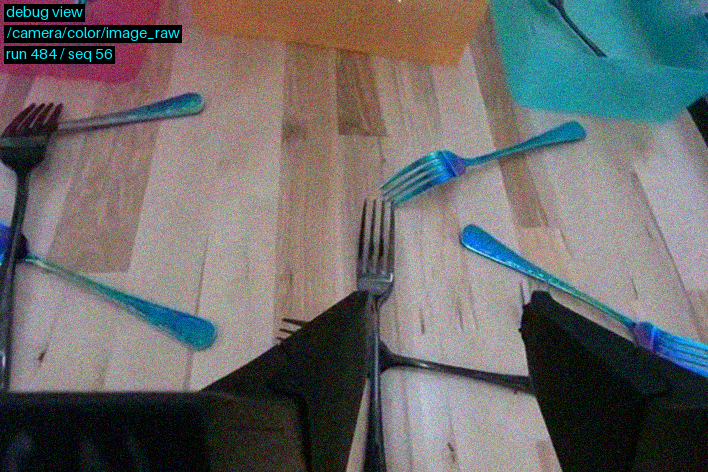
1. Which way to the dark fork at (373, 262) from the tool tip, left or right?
Left
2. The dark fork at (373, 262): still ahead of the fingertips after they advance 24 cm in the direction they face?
No
